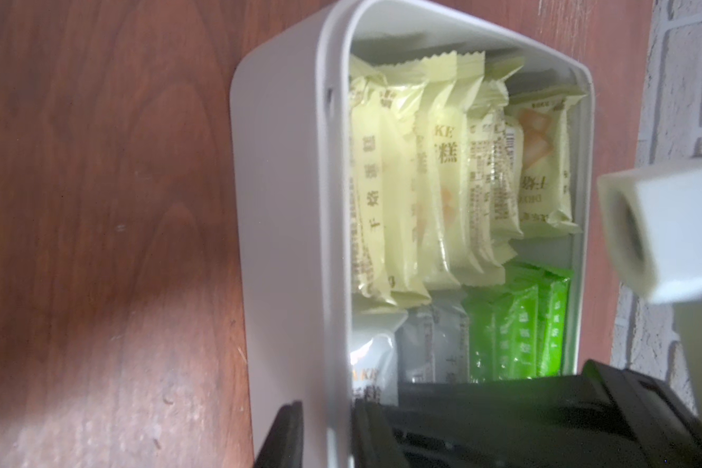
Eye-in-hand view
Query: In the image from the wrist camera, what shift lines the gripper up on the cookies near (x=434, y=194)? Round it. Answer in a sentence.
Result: For a straight-on approach to the cookies near (x=434, y=194), shift the end effector 4 centimetres right and 3 centimetres up.
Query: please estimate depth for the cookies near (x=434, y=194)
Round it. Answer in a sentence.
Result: The cookies near (x=434, y=194) lie at roughly 14 centimetres from the camera.
